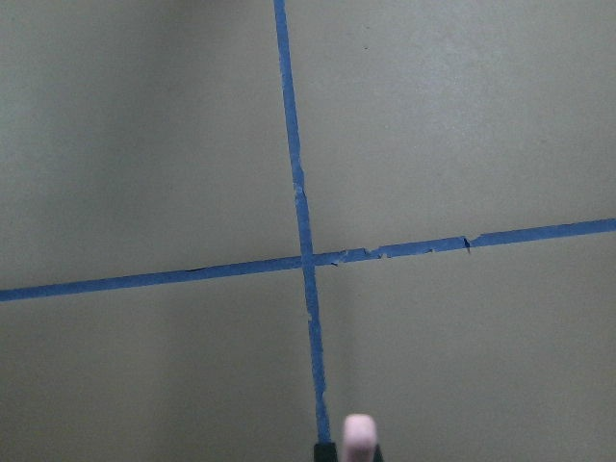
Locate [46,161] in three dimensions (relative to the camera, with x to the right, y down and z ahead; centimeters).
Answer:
(-24.3, -6.3, 41.2)

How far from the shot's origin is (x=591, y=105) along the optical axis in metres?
0.363

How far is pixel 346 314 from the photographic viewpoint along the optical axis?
13.76 inches

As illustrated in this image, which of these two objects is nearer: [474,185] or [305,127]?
[474,185]

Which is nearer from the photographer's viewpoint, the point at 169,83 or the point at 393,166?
the point at 393,166

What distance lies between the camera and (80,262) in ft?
1.265

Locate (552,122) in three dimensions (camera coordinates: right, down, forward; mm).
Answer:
(200, -88, 364)

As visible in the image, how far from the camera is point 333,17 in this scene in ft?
1.344

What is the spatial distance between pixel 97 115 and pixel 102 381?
238mm

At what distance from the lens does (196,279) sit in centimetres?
37.0

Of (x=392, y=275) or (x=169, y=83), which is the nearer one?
(x=392, y=275)

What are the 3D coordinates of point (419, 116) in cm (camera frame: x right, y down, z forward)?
(9.3, -9.6, 37.8)

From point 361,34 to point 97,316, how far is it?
33.7cm

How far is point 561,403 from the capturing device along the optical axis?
0.319 m

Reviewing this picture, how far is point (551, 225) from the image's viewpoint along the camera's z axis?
1.137ft

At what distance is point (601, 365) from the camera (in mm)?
321

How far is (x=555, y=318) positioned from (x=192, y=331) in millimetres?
281

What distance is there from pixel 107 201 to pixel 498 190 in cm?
33.3

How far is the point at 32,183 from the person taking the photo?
40.8 cm

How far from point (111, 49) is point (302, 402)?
1.215ft

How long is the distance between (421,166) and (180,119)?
0.715 ft
